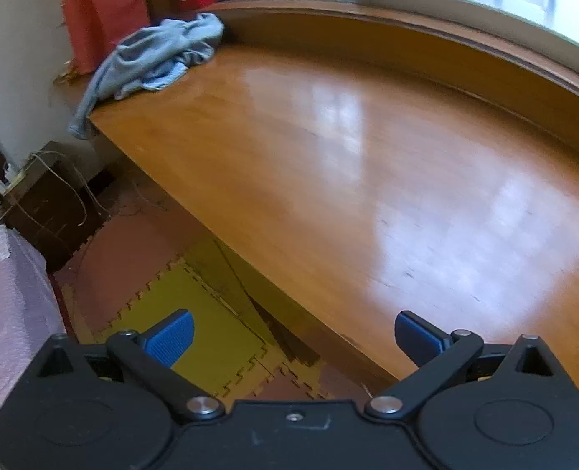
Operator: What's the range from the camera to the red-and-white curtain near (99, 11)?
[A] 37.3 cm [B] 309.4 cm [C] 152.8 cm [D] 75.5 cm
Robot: [D] 75.5 cm
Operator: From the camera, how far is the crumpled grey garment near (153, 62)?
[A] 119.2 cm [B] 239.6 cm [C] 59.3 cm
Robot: [C] 59.3 cm
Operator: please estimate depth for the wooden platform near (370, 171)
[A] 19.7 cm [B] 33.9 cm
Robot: [B] 33.9 cm
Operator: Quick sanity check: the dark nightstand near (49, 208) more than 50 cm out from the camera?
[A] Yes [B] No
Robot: [A] Yes
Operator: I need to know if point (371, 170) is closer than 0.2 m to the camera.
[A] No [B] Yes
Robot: [A] No
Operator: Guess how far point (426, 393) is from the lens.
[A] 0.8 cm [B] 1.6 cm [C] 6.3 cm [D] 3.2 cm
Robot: [C] 6.3 cm
